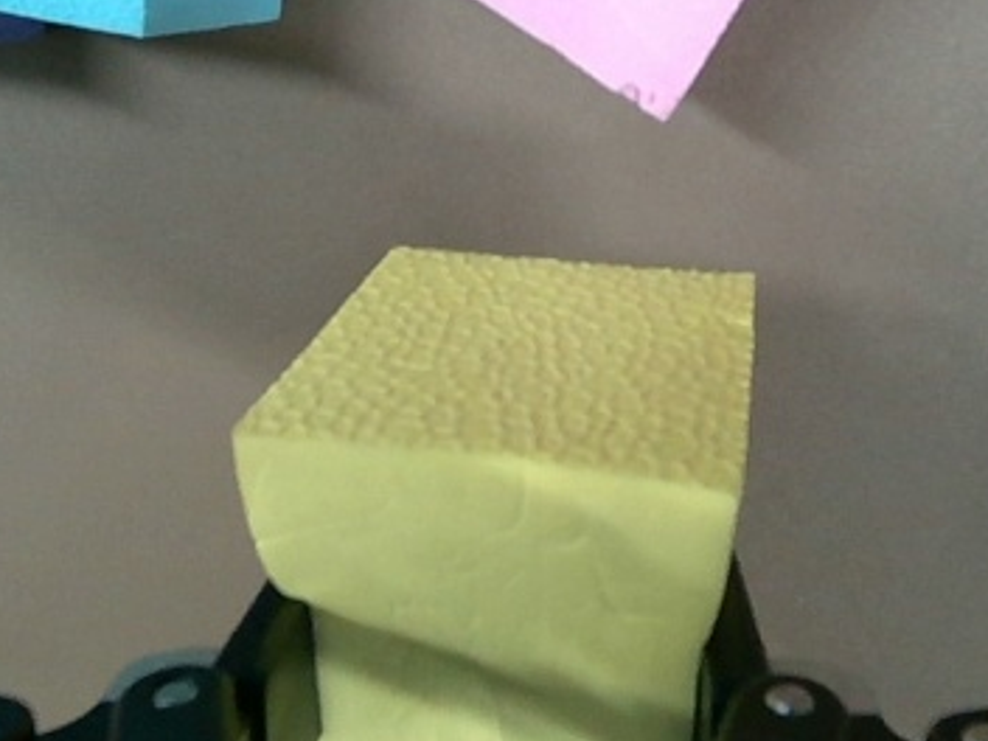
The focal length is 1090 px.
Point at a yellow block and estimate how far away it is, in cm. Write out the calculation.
Location: (492, 472)
Edge pixels: (259, 547), (724, 582)
Span in the image = √((724 - 259)² + (582 - 547)²) = 466 px
Real span ≈ 5.6 cm
Distance from the camera = focal length × real span / span in the image = 1090 × 5.6 / 466 = 13.1 cm
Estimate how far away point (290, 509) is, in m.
0.129
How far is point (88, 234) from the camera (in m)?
0.275
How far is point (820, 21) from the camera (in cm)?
23.9
